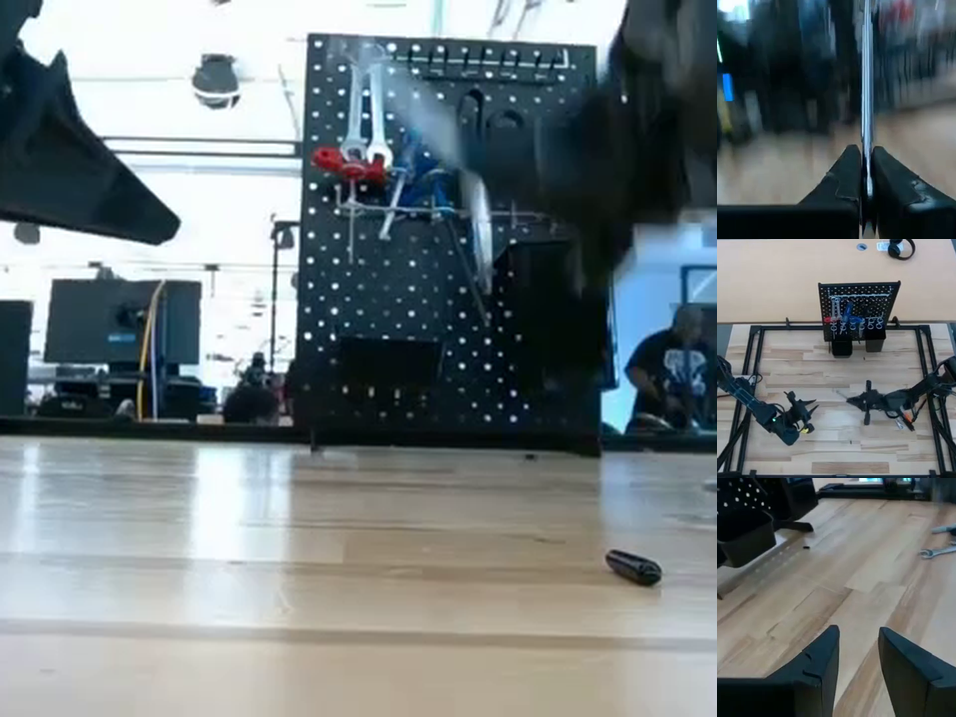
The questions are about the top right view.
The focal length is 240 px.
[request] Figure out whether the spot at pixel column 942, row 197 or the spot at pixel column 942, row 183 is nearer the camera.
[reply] the spot at pixel column 942, row 197
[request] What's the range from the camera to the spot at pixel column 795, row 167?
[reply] around 38.4 centimeters
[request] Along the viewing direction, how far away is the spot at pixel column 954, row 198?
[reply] around 26.7 centimeters
